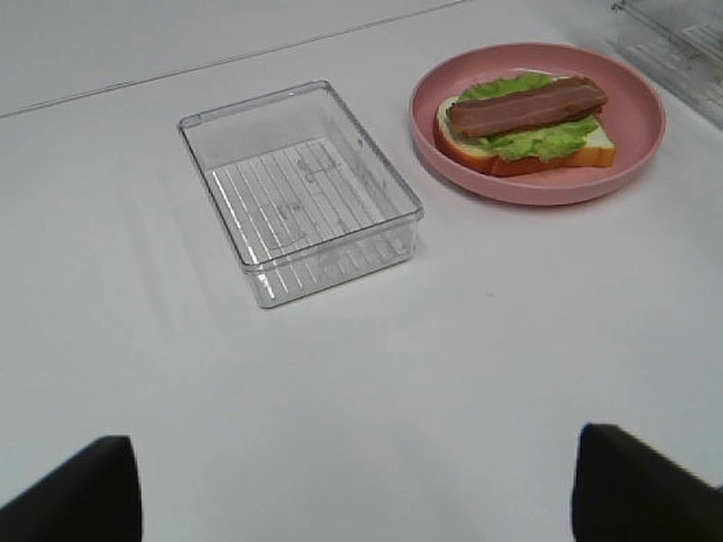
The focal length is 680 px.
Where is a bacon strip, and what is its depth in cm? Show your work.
Location: (568, 99)
Endpoints: (451, 123), (603, 92)
Apparent size = √((603 − 451)² + (123 − 92)²) = 155 px
True size ≈ 13.2 cm
Depth = focal length × true size / apparent size = 680 × 13.2 / 155 = 57.9 cm
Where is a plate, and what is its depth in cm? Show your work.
Location: (633, 117)
Endpoints: (410, 124), (664, 124)
Apparent size = 664 − 410 = 254 px
True size ≈ 20.4 cm
Depth = focal length × true size / apparent size = 680 × 20.4 / 254 = 54.6 cm
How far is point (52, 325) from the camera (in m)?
0.47
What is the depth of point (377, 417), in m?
0.41
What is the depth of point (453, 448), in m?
0.40
